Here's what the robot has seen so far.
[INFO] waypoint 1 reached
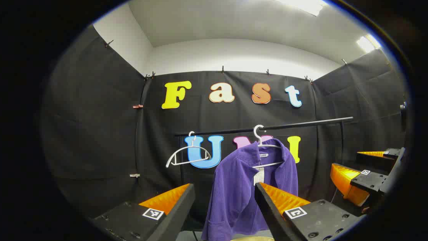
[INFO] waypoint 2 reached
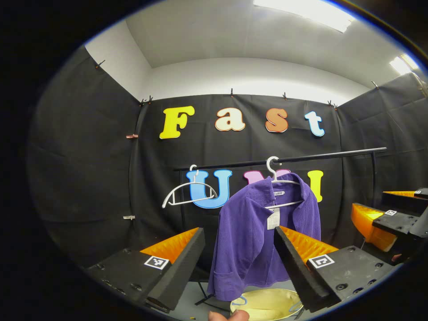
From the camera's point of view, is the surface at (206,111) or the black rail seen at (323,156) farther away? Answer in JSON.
{"value": "surface at (206,111)"}
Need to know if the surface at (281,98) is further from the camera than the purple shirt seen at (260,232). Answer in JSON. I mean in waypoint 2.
{"value": true}
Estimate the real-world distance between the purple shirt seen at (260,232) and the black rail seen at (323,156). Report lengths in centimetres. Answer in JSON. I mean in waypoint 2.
{"value_cm": 33.5}
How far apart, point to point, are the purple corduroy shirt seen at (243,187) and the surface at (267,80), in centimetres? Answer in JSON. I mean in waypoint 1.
{"value_cm": 116.0}
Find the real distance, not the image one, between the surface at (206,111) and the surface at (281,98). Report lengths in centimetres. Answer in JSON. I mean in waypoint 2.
{"value_cm": 69.0}
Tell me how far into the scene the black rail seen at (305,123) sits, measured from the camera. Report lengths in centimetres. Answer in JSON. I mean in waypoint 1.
{"value_cm": 36.4}
